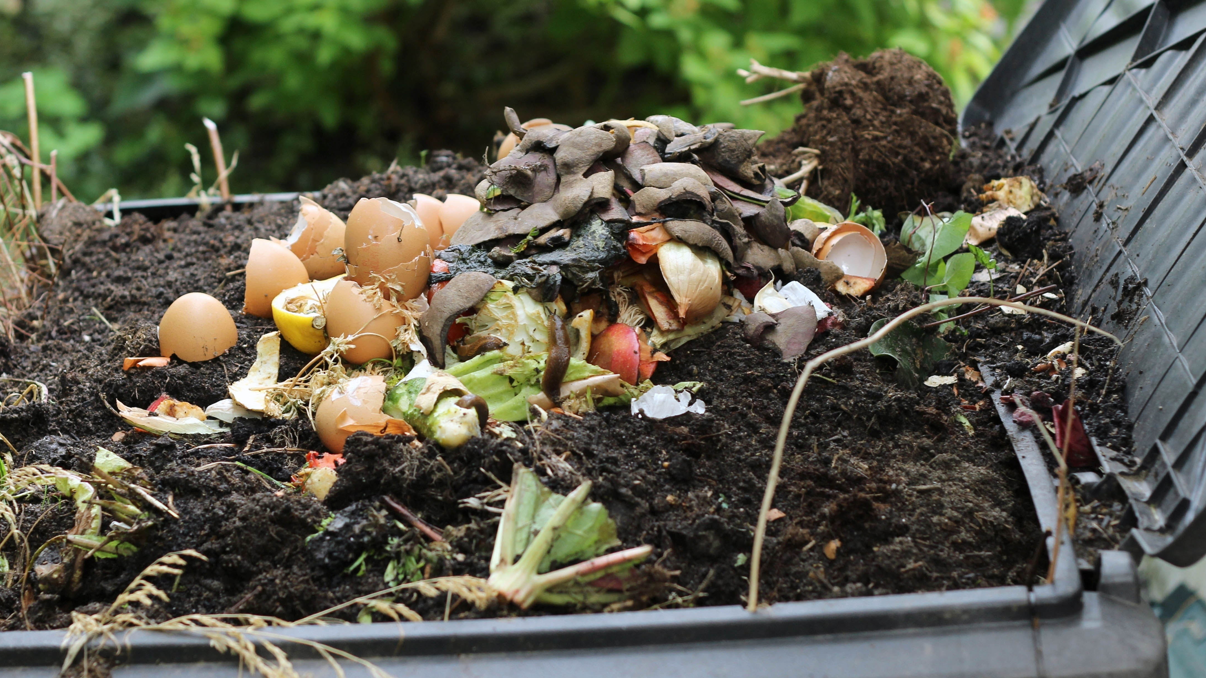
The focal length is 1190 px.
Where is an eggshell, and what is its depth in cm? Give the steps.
Position in the image: (388, 248)
Endpoints: (362, 199), (413, 295)
Size in pixels = √((413 − 362)² + (295 − 199)²) = 109 px
True size ≈ 5.4 cm
Depth = focal length × true size ÷ size in pixels = 1190 × 5.4 ÷ 109 = 59.0 cm
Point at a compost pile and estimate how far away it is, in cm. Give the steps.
Position in the image: (538, 387)
Endpoints: (4, 422), (1107, 344)
Size in pixels = √((1107 − 4)² + (422 − 344)²) = 1106 px
True size ≈ 51.8 cm
Depth = focal length × true size ÷ size in pixels = 1190 × 51.8 ÷ 1106 = 55.7 cm
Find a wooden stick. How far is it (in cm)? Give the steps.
Position in the image: (33, 135)
Endpoints: (27, 70), (37, 212)
Size in pixels = √((37 − 27)² + (212 − 70)²) = 142 px
True size ≈ 9.2 cm
Depth = focal length × true size ÷ size in pixels = 1190 × 9.2 ÷ 142 = 77.1 cm
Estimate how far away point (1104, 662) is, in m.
0.42
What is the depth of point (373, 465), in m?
0.50
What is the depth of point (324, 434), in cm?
55.0
